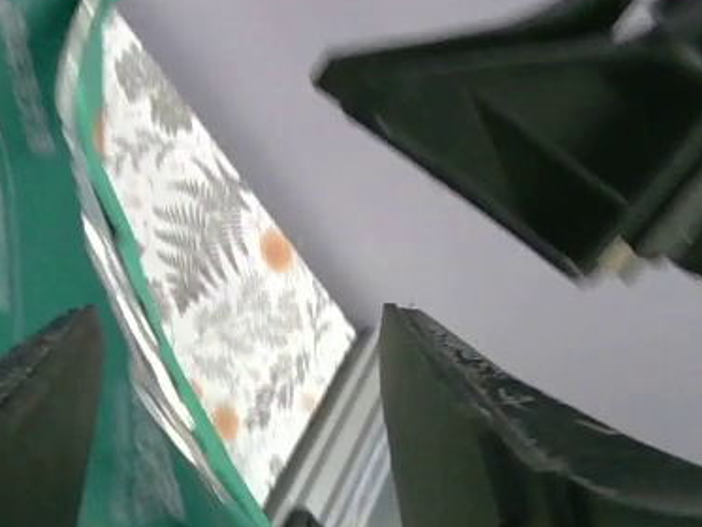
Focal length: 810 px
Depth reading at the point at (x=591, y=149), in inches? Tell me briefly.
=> The point at (x=591, y=149) sits 8.7 in from the camera.
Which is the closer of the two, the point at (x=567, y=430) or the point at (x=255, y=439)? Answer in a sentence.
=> Of the point at (x=567, y=430) and the point at (x=255, y=439), the lower depth value goes to the point at (x=567, y=430).
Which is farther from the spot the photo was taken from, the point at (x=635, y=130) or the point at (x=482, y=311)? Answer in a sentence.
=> Checking the point at (x=635, y=130) against the point at (x=482, y=311), the farther from the camera turns out to be the point at (x=482, y=311).
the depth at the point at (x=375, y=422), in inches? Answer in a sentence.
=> Measured from the camera, the point at (x=375, y=422) is 31.5 in away.
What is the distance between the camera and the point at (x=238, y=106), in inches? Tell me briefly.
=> The scene depth at the point at (x=238, y=106) is 28.7 in.
